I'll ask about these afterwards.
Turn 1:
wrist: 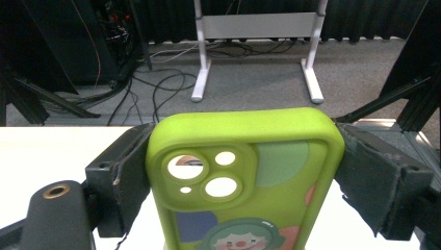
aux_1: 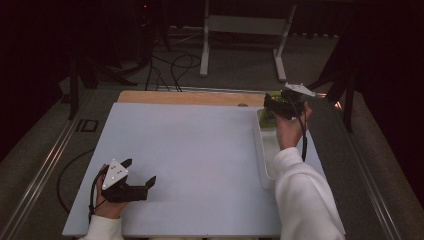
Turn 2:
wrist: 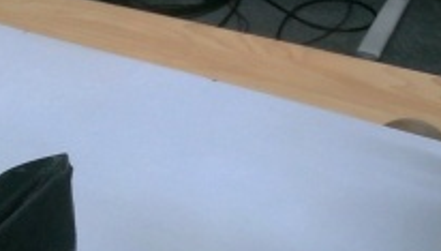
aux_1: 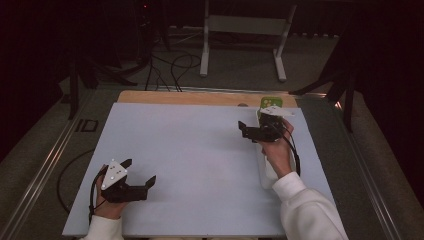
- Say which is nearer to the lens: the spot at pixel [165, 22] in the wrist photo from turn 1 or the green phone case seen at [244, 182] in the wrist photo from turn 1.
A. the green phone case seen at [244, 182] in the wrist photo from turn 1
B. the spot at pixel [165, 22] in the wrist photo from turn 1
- A
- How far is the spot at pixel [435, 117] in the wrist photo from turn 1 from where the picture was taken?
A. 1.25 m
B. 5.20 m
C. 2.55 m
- A
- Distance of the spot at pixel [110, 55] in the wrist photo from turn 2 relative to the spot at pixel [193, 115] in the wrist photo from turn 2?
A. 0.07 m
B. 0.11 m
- B
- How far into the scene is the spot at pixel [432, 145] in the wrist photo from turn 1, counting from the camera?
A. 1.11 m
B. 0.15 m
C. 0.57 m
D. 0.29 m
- A
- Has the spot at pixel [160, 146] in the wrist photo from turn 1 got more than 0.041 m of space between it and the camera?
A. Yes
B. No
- A
